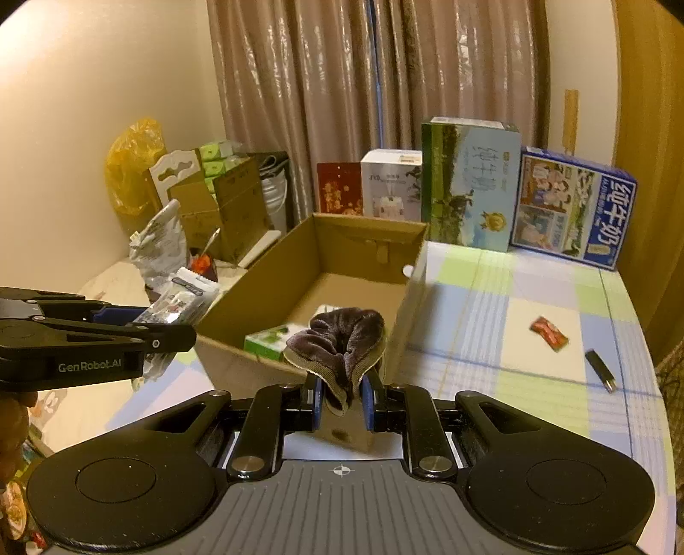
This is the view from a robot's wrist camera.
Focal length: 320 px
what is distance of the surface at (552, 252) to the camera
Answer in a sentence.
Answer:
The z-distance from the camera to the surface at (552, 252) is 615mm.
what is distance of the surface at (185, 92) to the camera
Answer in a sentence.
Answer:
The z-distance from the camera to the surface at (185, 92) is 1499mm.
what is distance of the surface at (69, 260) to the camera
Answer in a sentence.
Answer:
The z-distance from the camera to the surface at (69, 260) is 1162mm.
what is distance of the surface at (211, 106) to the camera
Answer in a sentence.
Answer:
The z-distance from the camera to the surface at (211, 106) is 1690mm.
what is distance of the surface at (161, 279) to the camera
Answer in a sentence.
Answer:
The z-distance from the camera to the surface at (161, 279) is 1092mm.
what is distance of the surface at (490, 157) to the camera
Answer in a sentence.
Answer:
The z-distance from the camera to the surface at (490, 157) is 537mm.
